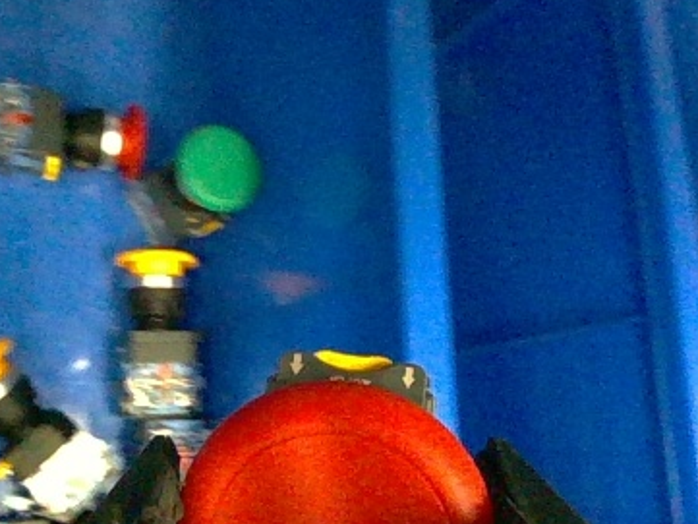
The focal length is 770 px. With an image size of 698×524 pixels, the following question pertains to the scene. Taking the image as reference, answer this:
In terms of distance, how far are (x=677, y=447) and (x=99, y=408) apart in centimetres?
24.7

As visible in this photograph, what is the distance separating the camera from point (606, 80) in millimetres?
379

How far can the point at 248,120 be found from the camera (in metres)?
0.358

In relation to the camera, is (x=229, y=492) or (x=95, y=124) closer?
(x=229, y=492)

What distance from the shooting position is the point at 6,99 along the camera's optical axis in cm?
33.1

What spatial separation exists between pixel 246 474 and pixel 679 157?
0.312 m

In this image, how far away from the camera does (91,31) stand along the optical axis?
1.294ft

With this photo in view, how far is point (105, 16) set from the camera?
0.401 meters

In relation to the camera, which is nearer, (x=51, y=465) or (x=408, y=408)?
(x=408, y=408)

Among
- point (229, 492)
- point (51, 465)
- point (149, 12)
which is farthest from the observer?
point (149, 12)

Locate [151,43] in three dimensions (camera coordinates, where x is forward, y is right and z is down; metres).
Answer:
(0.411, -0.107, -0.118)

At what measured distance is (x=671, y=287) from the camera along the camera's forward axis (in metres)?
0.332

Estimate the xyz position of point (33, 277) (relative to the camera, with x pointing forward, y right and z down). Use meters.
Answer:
(0.343, -0.146, 0.007)

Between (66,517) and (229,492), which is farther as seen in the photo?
(66,517)

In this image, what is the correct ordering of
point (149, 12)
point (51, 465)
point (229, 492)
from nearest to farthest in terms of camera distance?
point (229, 492)
point (51, 465)
point (149, 12)

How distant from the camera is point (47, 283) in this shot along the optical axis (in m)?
0.345

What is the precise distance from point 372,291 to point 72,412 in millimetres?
160

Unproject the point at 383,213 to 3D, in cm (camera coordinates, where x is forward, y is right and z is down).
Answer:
(26.9, 1.1, -1.6)

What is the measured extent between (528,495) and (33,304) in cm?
30.0

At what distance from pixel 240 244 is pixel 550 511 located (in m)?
0.276

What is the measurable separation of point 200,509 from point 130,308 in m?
0.281

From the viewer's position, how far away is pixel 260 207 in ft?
1.115

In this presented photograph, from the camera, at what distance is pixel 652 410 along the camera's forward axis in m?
0.342
